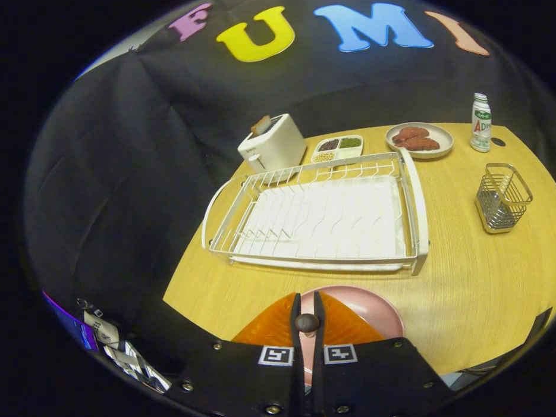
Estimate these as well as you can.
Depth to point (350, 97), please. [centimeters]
Approximately 55.1cm.

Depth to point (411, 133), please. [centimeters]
Approximately 42.6cm.

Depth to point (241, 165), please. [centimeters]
Approximately 79.6cm.

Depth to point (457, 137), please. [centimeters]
Approximately 35.5cm.

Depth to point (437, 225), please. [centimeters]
Approximately 25.1cm.

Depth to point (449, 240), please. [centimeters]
Approximately 22.0cm.

